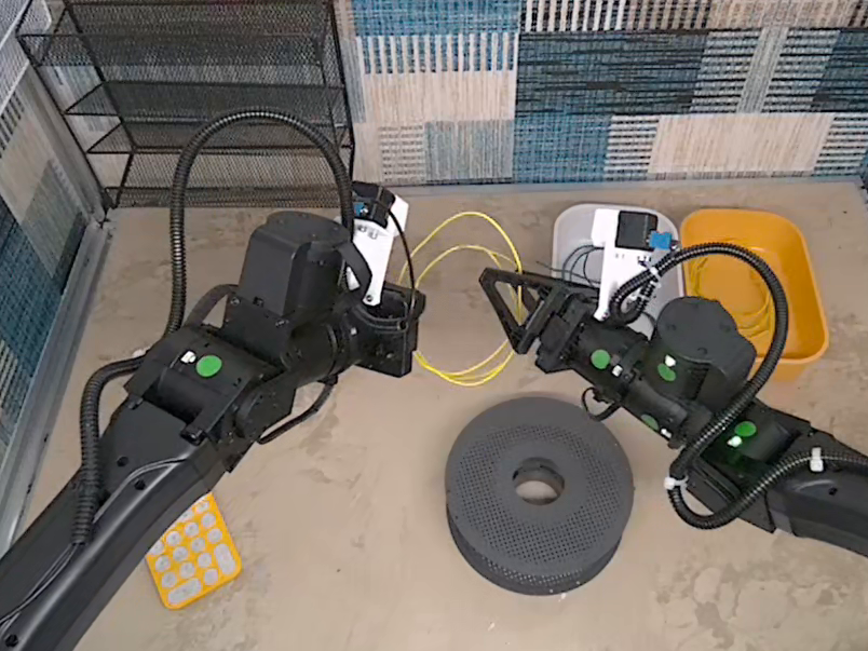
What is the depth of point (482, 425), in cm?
92.1
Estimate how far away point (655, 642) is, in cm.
82.8
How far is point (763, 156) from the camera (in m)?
1.261
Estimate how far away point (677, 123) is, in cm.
121.8
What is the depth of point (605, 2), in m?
1.058
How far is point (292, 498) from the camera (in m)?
0.929
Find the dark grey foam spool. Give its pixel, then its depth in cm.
(539, 547), 81.9 cm
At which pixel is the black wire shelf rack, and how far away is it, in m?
(132, 64), 1.101 m
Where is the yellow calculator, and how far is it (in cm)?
(199, 556), 86.7 cm
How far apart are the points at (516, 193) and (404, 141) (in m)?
0.195
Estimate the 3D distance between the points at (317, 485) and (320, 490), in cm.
0.7
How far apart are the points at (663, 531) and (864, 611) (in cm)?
21.0
